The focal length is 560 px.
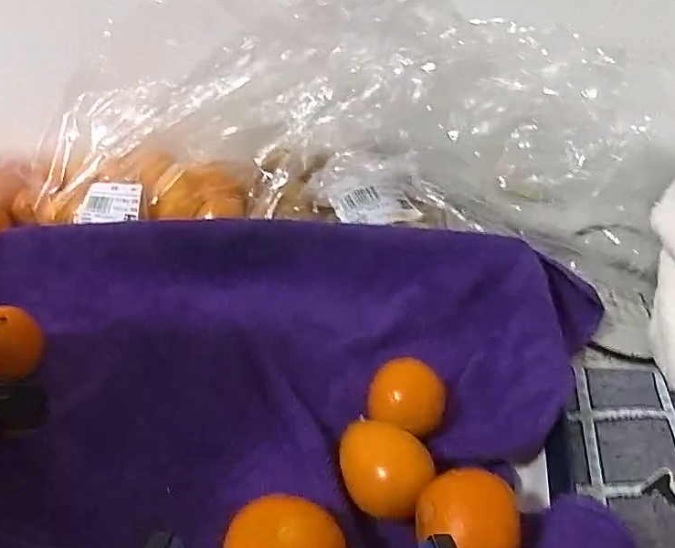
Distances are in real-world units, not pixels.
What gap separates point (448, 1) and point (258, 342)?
28.4 centimetres

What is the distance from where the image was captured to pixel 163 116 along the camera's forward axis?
393 millimetres

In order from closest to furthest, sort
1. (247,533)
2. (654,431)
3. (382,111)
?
(247,533), (654,431), (382,111)

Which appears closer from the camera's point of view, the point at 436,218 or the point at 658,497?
the point at 658,497

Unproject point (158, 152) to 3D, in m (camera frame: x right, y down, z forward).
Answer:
(-0.128, -0.094, 0.394)

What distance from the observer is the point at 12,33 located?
40.4 cm

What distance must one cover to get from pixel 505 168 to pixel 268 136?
16.2 cm

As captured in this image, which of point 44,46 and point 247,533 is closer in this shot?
point 247,533

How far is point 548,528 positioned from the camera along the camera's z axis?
0.523 feet

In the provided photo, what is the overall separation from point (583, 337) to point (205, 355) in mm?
191

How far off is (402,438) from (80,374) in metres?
0.17

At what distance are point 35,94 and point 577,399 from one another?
47.8 cm

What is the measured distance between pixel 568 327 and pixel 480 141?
147 mm

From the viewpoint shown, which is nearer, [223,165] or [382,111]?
[382,111]

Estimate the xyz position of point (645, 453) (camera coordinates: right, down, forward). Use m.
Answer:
(0.134, 0.069, 0.207)

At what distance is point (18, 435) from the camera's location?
22.5cm

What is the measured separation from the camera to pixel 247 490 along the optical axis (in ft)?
0.66

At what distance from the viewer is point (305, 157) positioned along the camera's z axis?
0.36 meters

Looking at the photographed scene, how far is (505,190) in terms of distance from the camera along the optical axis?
1.169 feet

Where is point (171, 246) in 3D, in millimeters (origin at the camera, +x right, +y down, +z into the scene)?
(-93, -18, 312)

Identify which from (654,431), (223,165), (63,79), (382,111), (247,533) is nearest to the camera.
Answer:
(247,533)

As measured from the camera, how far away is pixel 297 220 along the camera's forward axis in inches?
11.99

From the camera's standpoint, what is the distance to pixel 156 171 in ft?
1.24
